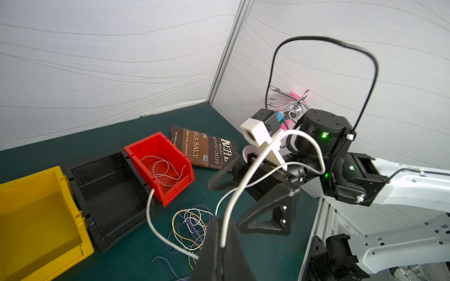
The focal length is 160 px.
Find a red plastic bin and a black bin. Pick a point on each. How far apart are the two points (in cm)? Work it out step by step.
Red plastic bin: at (155, 145), depth ≈ 51.3 cm
Black bin: at (110, 187), depth ≈ 41.2 cm
Gap across the image ≈ 12.4 cm
Depth gap = 51.3 - 41.2 = 10.1 cm
Total distance = √(gap across the image² + depth gap²) = √(12.4² + 10.1²) = 16.0 cm
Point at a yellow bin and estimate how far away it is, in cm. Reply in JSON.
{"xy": [46, 243], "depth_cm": 30.5}
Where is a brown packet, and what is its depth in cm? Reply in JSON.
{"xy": [208, 150], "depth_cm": 60.7}
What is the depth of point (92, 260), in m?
0.315
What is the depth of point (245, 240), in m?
0.455
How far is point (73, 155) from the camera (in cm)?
43.7
